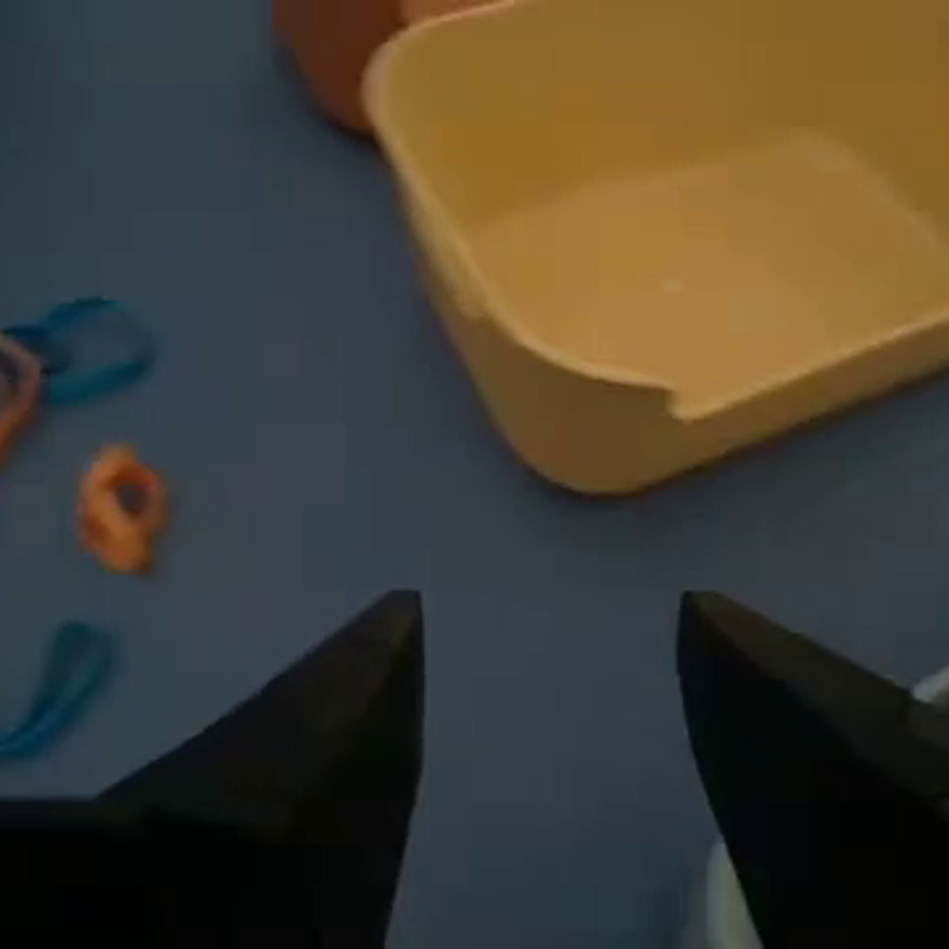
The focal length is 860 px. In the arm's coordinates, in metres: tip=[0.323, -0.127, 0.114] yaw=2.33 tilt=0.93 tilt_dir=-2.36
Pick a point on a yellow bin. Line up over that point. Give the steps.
Yellow bin: pixel (749, 212)
Going straight down, the gripper lands at: (537, 816)
Error right in the picture ~ 0.087 m
Error up in the picture ~ 0.211 m
Picture right, in the arm's axes = (cos(yaw), sin(yaw)) = (cos(2.33), sin(2.33)) = (-0.688, 0.725)
Picture up, in the arm's axes = (-sin(yaw), cos(yaw)) = (-0.725, -0.688)
Move = error right * picture right + error up * picture up = 0.087 * (-0.688, 0.725) + 0.211 * (-0.725, -0.688) = (-0.213, -0.082) m
Target = tip + move = (0.323, -0.127) + (-0.213, -0.082) = (0.110, -0.209) m
Distance to move = sqrt((-0.213)**2 + (-0.082)**2) = 0.228 m
Lined up before the move (within 0.02 m)? 0.228 >= 0.02, so no
